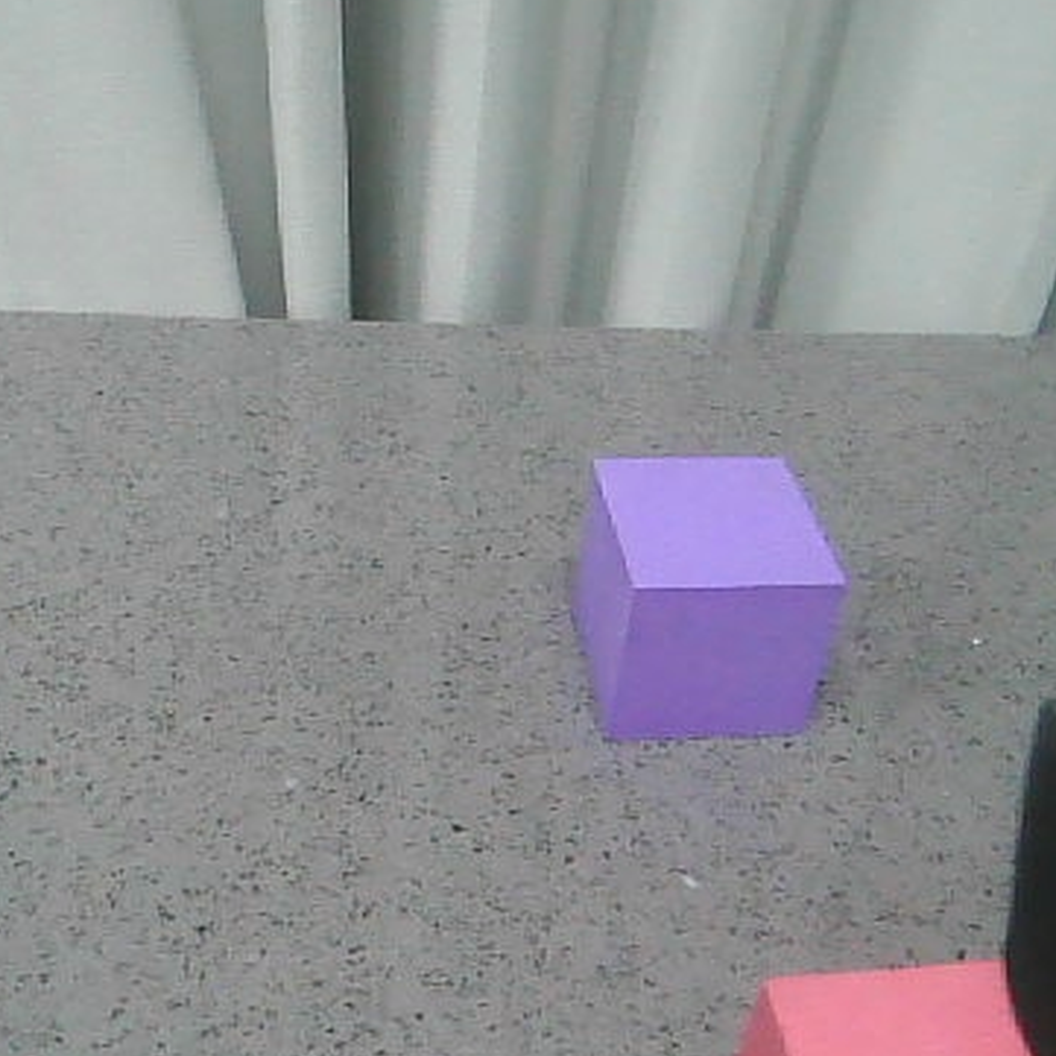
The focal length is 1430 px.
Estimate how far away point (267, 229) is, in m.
0.606
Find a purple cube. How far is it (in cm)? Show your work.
Pixel: (715, 583)
Edges: (707, 457), (714, 732)
Size in pixels = sqrt((714 - 707)^2 + (732 - 457)^2) = 275 px
Actual size ≈ 8.2 cm
Depth = focal length * actual size / size in pixels = 1430 * 8.2 / 275 = 42.6 cm
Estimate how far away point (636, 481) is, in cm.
42.5
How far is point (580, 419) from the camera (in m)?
0.557
